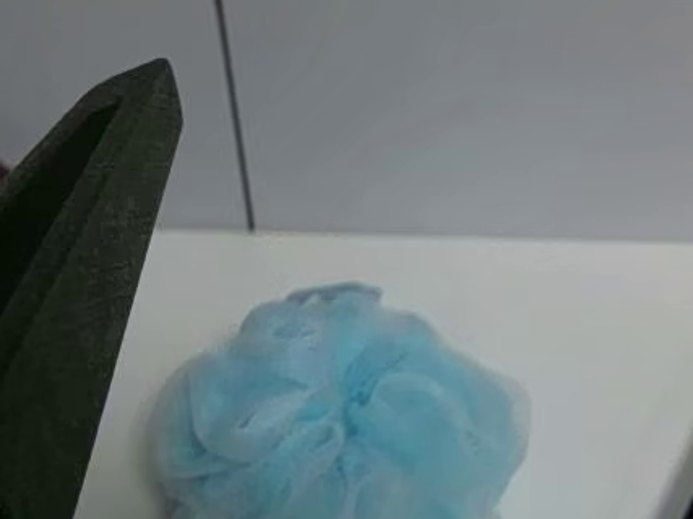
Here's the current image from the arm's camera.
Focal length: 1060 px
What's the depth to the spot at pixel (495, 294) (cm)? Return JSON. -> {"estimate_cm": 55.4}
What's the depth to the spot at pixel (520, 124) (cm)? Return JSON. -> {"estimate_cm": 50.3}
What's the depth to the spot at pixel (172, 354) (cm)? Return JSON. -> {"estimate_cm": 53.7}
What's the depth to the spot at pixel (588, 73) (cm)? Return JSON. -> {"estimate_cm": 47.4}
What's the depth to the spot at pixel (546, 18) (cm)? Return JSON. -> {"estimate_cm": 44.9}
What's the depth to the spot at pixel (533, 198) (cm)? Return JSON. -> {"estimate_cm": 54.8}
